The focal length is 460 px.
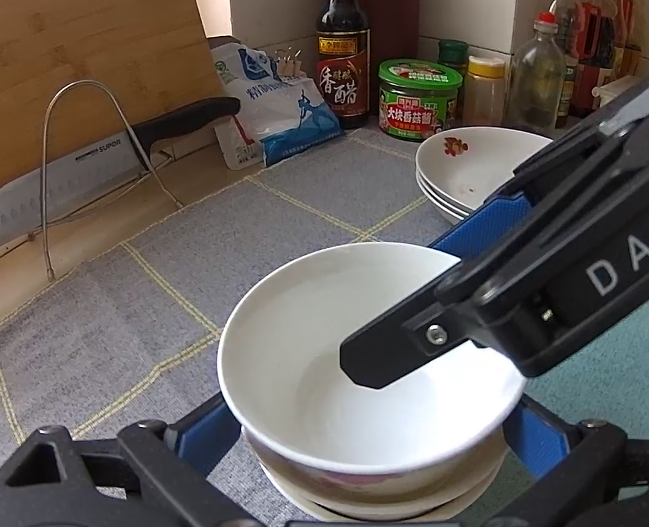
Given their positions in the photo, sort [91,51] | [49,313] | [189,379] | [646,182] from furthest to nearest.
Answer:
[91,51] → [49,313] → [189,379] → [646,182]

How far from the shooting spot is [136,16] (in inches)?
15.04

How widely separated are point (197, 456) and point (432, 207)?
34.6cm

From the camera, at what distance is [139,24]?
1.271ft

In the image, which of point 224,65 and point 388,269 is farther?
point 224,65

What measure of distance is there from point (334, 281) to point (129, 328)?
18.5 centimetres

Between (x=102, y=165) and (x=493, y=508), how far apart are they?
40.0cm

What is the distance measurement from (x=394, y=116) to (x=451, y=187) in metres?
0.157

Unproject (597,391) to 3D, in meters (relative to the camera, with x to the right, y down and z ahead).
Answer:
(0.169, 0.079, 0.239)

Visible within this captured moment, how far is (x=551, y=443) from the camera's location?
0.322 ft

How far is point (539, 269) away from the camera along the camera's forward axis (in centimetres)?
6.9

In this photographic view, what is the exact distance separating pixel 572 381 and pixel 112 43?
47.7 centimetres

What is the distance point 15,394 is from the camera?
0.257 meters

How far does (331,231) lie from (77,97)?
266 millimetres

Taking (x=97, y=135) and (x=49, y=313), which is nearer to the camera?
(x=49, y=313)

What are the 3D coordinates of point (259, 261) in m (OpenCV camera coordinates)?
(-0.051, -0.002, 0.359)

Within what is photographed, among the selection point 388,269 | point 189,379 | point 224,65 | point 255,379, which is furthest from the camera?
point 224,65

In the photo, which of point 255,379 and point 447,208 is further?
point 447,208

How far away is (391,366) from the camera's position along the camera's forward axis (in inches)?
4.43

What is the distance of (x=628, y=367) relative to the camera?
24.9 centimetres

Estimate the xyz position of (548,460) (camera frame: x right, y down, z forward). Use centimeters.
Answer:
(5.6, 4.9, 9.7)

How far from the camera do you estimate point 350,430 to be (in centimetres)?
15.9

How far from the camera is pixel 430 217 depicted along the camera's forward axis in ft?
1.307
